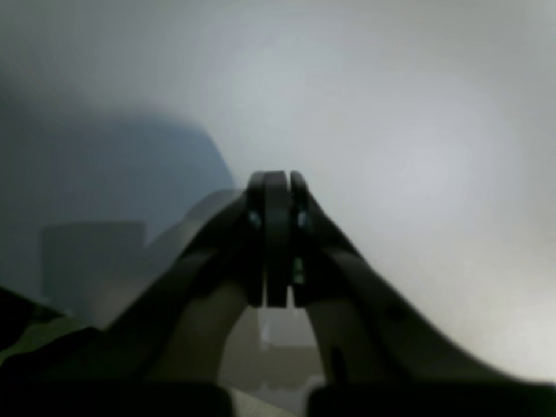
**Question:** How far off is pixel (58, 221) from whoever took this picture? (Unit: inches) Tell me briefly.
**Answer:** From the viewpoint of this photo, pixel (58, 221) is 5.8 in away.

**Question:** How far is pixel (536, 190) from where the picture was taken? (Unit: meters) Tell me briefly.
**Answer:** The distance from the camera to pixel (536, 190) is 0.136 m.

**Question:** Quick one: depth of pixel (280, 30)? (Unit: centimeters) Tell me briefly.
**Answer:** Pixel (280, 30) is at a depth of 14.0 cm.

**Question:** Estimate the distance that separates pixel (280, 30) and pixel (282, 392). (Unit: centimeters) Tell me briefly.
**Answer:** The segment joining pixel (280, 30) and pixel (282, 392) has a length of 16.1 cm.

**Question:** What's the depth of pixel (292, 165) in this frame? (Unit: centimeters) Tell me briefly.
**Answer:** In this image, the depth of pixel (292, 165) is roughly 13.9 cm.

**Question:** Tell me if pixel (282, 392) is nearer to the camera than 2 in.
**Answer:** No.

